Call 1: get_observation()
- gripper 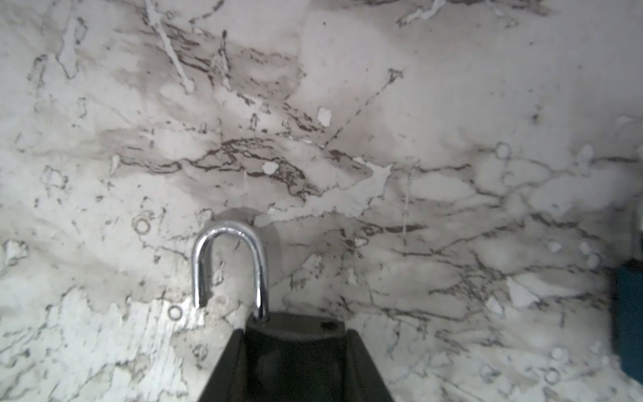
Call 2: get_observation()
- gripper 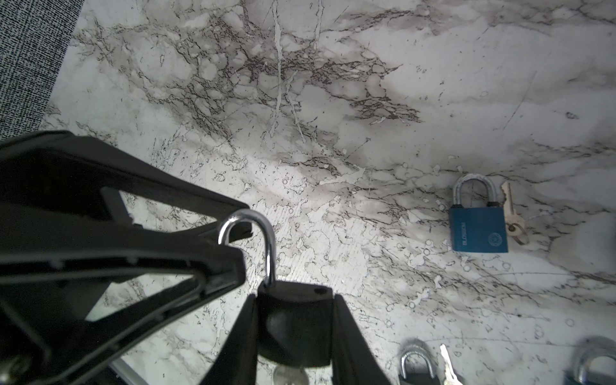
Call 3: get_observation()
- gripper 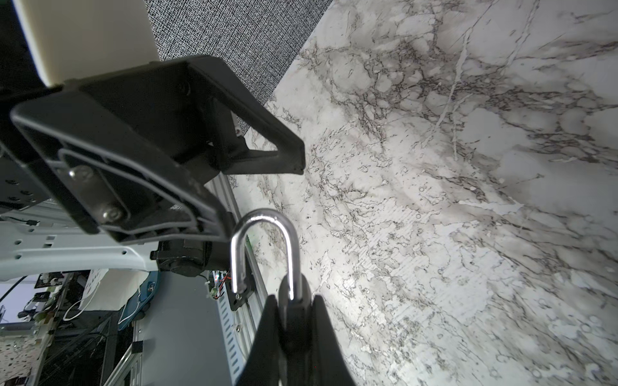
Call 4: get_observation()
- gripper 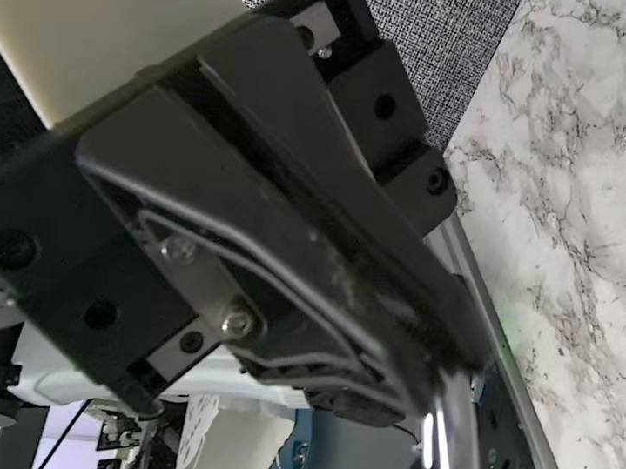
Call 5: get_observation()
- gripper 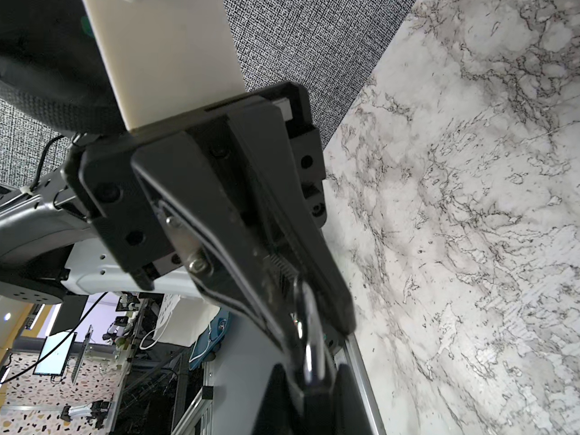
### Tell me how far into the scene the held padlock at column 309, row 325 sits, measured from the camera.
74mm

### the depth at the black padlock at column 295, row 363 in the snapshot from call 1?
84mm

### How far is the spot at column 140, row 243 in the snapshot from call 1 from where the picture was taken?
93mm

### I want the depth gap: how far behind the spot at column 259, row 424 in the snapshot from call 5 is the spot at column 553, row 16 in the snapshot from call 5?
199mm

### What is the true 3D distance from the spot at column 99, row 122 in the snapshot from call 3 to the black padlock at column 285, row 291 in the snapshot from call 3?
91mm

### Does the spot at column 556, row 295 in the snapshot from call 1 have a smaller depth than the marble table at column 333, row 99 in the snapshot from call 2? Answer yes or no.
yes

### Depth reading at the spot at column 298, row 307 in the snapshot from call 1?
100mm

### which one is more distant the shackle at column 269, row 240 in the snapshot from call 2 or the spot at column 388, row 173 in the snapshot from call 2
the spot at column 388, row 173 in the snapshot from call 2

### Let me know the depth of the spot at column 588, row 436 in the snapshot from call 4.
346mm

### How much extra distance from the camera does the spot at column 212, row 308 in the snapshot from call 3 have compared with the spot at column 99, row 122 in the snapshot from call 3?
378mm

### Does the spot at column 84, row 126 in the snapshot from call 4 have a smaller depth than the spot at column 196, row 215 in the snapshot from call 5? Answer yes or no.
no

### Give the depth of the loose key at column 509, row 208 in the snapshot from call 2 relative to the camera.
182mm

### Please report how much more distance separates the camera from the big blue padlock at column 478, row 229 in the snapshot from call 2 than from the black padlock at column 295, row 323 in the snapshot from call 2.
93mm

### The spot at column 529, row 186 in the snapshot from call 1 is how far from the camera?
99mm

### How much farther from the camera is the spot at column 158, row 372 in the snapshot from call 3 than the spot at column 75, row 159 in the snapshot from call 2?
444mm

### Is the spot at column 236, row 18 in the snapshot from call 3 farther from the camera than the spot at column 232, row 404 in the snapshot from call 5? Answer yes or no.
no

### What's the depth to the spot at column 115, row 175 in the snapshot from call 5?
109mm

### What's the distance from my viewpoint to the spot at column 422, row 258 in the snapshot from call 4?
85mm

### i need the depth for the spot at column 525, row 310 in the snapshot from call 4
442mm

